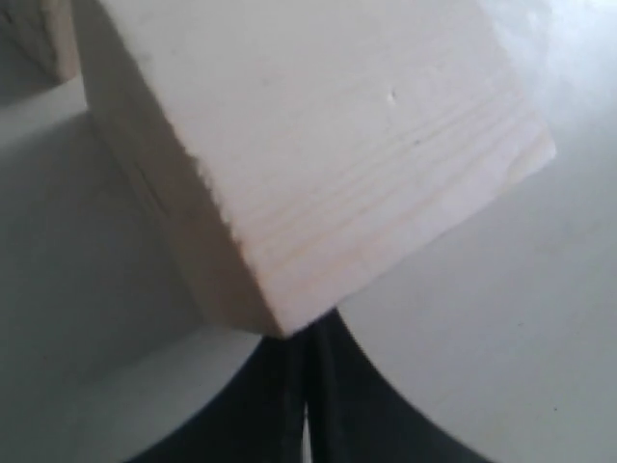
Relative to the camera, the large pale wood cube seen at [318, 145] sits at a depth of 8 cm.
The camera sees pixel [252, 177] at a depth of 8 cm.
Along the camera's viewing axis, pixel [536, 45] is 23 cm out.
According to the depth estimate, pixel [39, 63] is 14 cm from the camera.
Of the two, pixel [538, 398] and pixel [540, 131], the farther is pixel [538, 398].
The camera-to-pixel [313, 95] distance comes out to 9 cm.
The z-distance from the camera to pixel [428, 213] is 9 cm.
